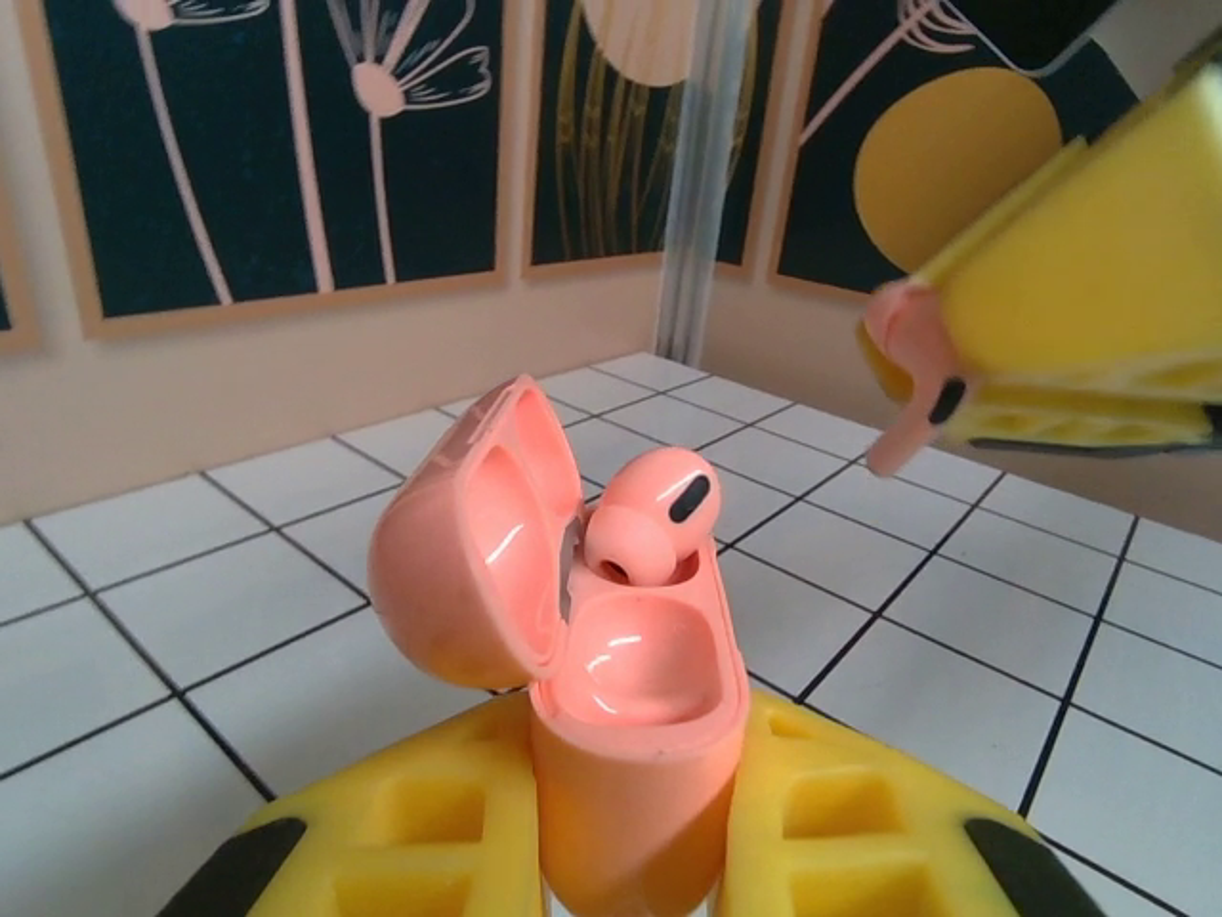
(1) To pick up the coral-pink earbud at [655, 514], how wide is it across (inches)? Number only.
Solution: 0.6
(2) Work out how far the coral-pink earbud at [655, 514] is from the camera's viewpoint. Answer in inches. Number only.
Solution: 3.8
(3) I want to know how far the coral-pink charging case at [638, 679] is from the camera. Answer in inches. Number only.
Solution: 3.0
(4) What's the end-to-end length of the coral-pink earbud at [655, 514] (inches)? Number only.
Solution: 0.8
